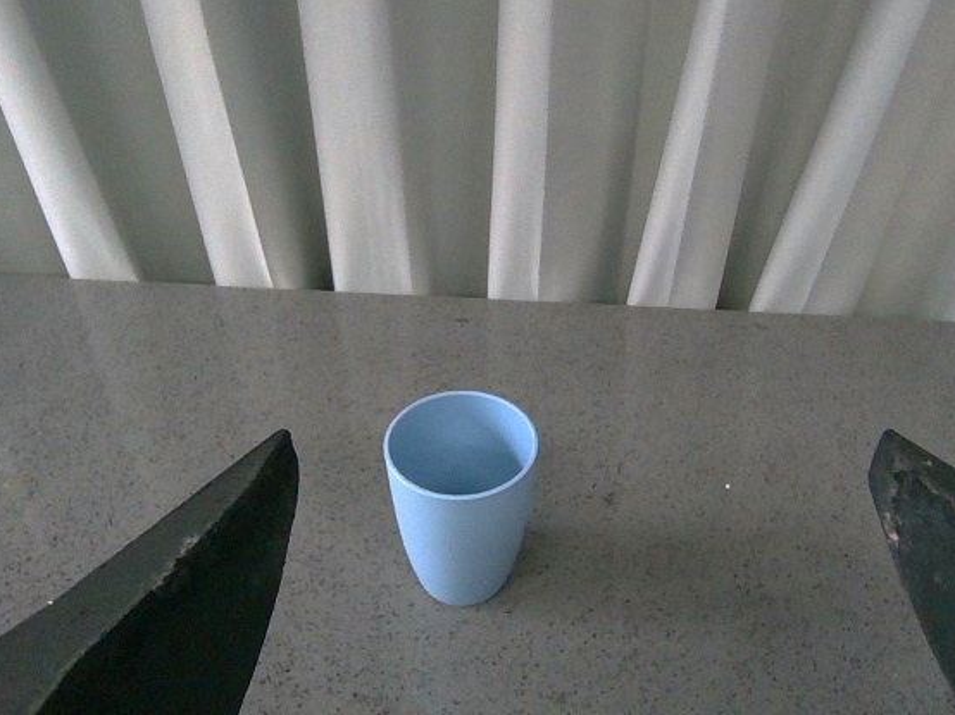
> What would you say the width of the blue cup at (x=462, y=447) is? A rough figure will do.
Approx. 7 cm.
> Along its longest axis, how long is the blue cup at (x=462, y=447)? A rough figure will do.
Approx. 12 cm.
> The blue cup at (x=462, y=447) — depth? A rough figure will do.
Approx. 40 cm.
